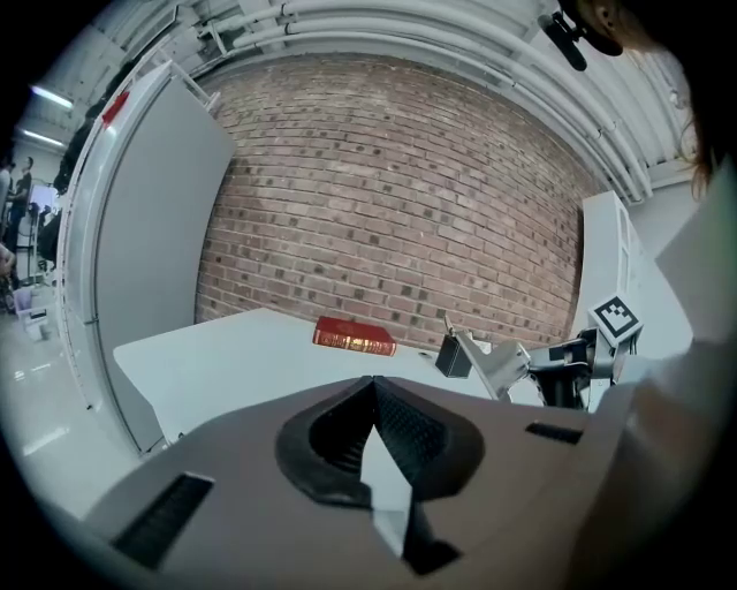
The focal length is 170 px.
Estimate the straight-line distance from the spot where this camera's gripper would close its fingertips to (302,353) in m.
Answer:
0.394

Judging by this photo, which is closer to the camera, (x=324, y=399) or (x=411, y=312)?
(x=324, y=399)

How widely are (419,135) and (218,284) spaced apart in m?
1.234

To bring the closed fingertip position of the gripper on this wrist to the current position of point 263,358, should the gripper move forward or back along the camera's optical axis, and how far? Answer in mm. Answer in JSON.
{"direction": "forward", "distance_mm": 247}

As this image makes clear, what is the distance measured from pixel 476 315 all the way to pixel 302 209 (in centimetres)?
91.8

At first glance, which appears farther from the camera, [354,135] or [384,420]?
[354,135]

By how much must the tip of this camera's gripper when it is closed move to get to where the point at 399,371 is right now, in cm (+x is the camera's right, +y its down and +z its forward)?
(7.9, 17.4, 36.4)

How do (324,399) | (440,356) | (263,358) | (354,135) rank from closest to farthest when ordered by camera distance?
(324,399) < (263,358) < (440,356) < (354,135)

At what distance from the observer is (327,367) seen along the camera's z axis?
0.408m

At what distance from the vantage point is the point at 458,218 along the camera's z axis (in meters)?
0.696

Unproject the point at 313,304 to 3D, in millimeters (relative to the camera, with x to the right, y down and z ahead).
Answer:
(-234, 50, 717)

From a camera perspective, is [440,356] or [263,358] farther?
[440,356]

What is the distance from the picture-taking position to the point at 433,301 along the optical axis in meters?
0.723

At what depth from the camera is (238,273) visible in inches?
27.62

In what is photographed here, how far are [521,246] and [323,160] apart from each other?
3.460 feet

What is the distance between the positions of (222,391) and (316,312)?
50.8 centimetres

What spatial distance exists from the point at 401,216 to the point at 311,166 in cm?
47.2

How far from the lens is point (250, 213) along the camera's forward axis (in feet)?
2.234

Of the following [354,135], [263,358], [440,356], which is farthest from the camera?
[354,135]

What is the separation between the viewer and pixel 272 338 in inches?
18.41

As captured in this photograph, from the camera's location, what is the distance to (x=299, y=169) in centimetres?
66.9

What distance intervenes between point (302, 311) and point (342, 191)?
54.6 centimetres

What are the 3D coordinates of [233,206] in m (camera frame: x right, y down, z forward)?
(-0.668, -0.425, 0.675)

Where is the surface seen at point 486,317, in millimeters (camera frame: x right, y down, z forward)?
(560, 116, 734)

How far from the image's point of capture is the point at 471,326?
736 mm

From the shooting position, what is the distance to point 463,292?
0.722 m

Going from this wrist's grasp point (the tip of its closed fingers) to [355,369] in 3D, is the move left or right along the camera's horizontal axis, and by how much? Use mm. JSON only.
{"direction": "left", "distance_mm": 44}
